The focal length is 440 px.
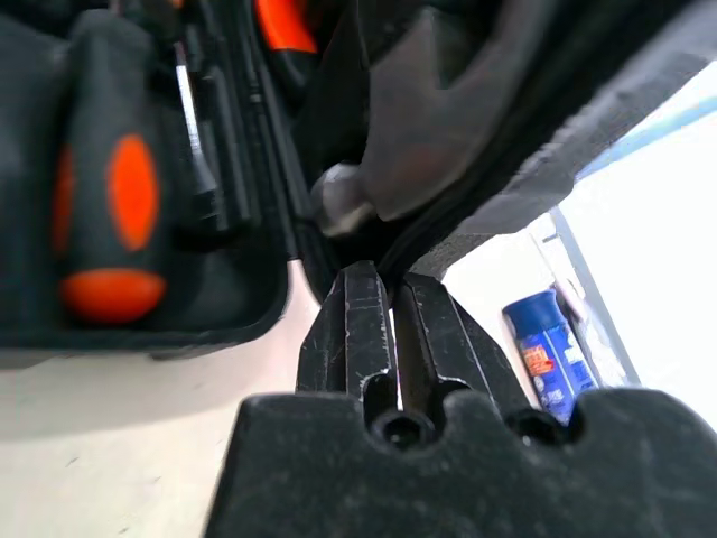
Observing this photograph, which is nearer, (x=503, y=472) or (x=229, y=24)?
(x=503, y=472)

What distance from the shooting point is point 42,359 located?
3.97 inches

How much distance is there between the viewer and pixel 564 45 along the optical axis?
0.070 metres

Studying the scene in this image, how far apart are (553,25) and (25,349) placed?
109 millimetres

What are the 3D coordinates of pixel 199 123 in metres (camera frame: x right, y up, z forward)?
(-0.057, 0.051, 0.160)

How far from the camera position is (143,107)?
12.5cm

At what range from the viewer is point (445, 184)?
92 mm

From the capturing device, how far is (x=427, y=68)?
0.296 ft

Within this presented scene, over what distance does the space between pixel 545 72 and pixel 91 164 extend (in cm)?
10.2

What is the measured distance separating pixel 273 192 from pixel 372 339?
9.8 cm

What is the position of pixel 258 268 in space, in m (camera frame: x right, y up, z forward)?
(-0.033, -0.001, 0.150)

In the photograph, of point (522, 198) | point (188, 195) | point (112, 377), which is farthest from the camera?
point (188, 195)

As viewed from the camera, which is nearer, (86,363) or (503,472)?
(503,472)

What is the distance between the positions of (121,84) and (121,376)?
3.12 inches

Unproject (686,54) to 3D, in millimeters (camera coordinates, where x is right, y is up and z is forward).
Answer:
(50, 32, 66)

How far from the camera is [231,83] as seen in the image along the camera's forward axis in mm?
165

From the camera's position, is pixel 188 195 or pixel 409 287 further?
pixel 188 195

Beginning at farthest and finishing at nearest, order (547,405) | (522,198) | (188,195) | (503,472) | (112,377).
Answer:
(547,405) → (188,195) → (112,377) → (522,198) → (503,472)

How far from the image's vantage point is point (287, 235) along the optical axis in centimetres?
15.2

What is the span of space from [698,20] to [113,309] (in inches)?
4.87

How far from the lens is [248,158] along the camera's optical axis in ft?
0.530

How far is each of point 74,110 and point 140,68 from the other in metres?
0.028

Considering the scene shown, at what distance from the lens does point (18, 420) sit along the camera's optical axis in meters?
0.093
